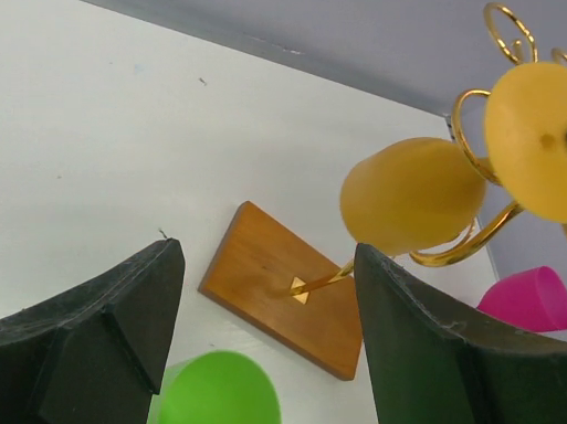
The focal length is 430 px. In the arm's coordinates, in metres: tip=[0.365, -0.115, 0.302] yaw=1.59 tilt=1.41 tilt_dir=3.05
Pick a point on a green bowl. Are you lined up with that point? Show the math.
Green bowl: pixel (216, 412)
Going straight down, the gripper lands at: (76, 350)
Error right in the picture ≈ 0.082 m
Error up in the picture ≈ -0.046 m
Picture right, in the arm's axes = (cos(yaw), sin(yaw)) = (cos(1.59), sin(1.59)) = (-0.019, 1.000)
Picture up, in the arm's axes = (-sin(yaw), cos(yaw)) = (-1.000, -0.019)
Move = error right · picture right + error up · picture up = 0.082 · (-0.019, 1.000) + (-0.046) · (-1.000, -0.019) = (0.044, 0.083) m
New position = tip + move = (0.365, -0.115) + (0.044, 0.083) = (0.409, -0.032) m
Distance to move = √(0.044² + 0.083²) = 0.094 m
Lined up (within 0.02 m)? 0.094 ≥ 0.02, so no
